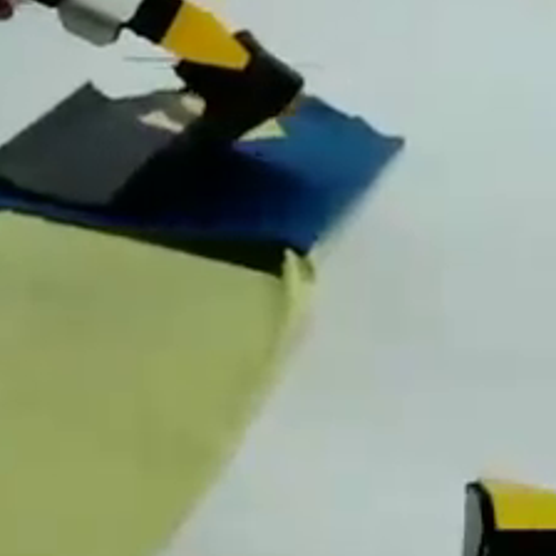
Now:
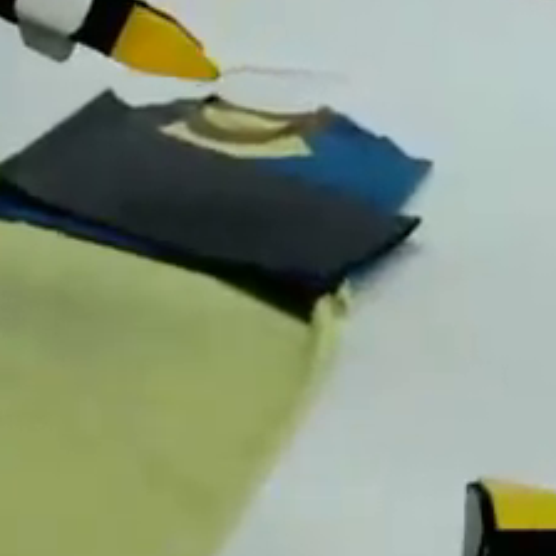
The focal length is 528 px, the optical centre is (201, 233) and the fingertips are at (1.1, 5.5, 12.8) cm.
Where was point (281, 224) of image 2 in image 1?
[254, 203]
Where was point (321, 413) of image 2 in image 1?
[291, 383]
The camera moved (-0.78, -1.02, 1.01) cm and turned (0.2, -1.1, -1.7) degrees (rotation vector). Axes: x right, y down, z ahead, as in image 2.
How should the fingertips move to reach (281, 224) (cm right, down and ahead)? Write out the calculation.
In image 1: (254, 203)
Lens distortion: small
With the camera's turn undone = (254, 203) rotated by (-0.2, 1.1, 1.7) degrees = (265, 207)
Disparity in y = 207 − 224 = -17 px
Pixels from centre = 207 − 233 = -26 px
Depth = (focal length × move down − pixels from centre × move ahead) / disparity = (528 × (-1.02) − (-26) × 1.01) / (-17) = (-538.56 − (-26.26)) / (-17) = -512.3 / (-17) = 30.1 cm
Right of the camera = (x − centre x) × depth / focal length = (281 − 201) × 30.1 / 528 = 4.6 cm
Down from the camera = (y − centre y) × depth / focal length = (224 − 233) × 30.1 / 528 = -0.5 cm
Offset = (right, down, depth) − fingertips = (4.6, -0.5, 30.1) − (1.1, 5.5, 12.8) = (3.5, -6.0, 17.3) cm
Between the fingers? no
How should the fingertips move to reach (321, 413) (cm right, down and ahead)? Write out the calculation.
In image 1: (291, 383)
Lens distortion: too large to triangulate
Estimated depth ≈ 20.0 cm
Right of the camera ≈ 4.8 cm
Down from the camera ≈ 7.2 cm
Offset = (right, down, depth) − fingertips = (4.8, 7.2, 20.0) − (1.1, 5.5, 12.8) = (3.7, 1.7, 7.2) cm
Between the fingers? no
